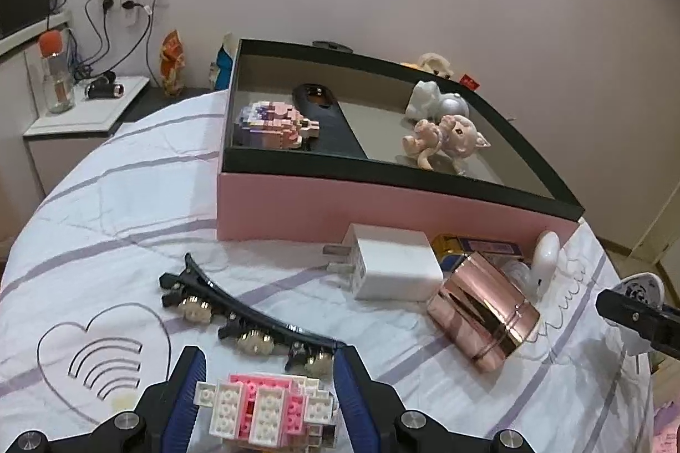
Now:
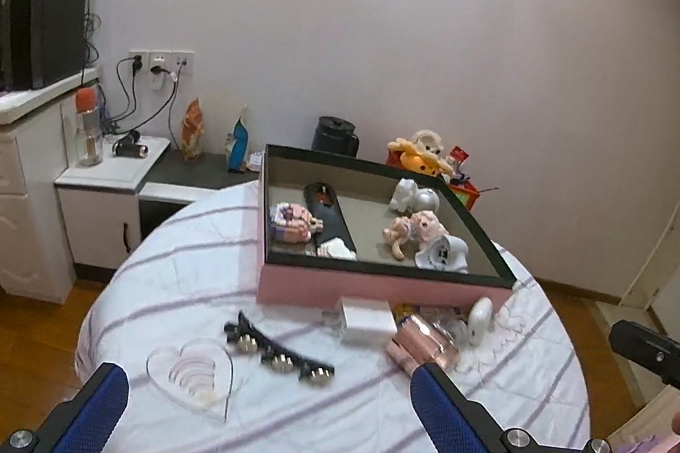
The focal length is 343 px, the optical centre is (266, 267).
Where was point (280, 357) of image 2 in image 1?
[251, 330]
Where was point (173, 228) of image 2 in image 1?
[111, 147]
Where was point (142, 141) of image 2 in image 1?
[117, 81]
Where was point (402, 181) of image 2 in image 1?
[421, 83]
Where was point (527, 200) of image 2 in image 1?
[541, 138]
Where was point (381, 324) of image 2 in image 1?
[417, 266]
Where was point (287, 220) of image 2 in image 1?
[266, 120]
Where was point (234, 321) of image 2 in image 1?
[178, 272]
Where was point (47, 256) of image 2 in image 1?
[22, 216]
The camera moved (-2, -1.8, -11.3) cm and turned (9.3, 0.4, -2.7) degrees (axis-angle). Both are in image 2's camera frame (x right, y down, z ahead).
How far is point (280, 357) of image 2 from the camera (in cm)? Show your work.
Match in image 1: (251, 330)
Lens distortion: small
Without the rotation = (251, 330) rotated by (-9.3, -0.4, 2.7) degrees = (243, 389)
Disparity in x = 243 - 280 = -37 px
Pixels from centre = 243 - 266 = -23 px
Depth = (focal length · move right - pixels from centre · move ahead) / disparity = (343 · (-2) - (-23) · (-11.3)) / (-37) = (-686 - 259.9) / (-37) = -945.9 / (-37) = 25.6 cm
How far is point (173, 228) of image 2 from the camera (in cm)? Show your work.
Match in image 1: (111, 147)
Lens distortion: too large to triangulate
Depth by eye ≈ 36.6 cm
